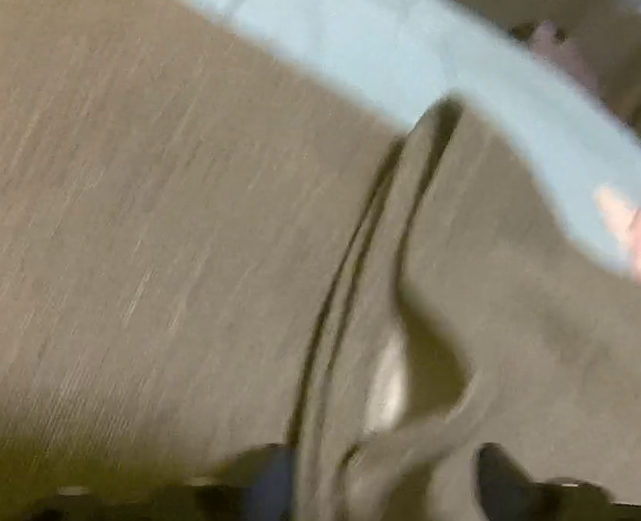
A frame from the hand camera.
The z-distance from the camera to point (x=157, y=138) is 195 millimetres.
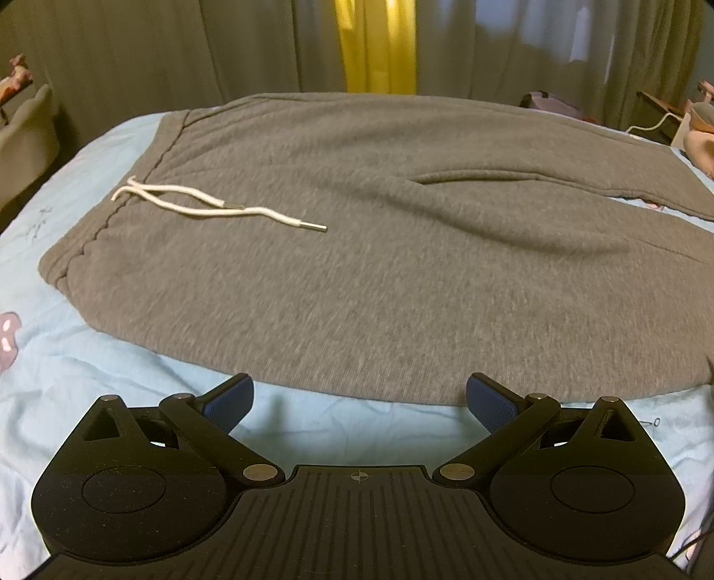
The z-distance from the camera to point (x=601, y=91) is 896 millimetres.
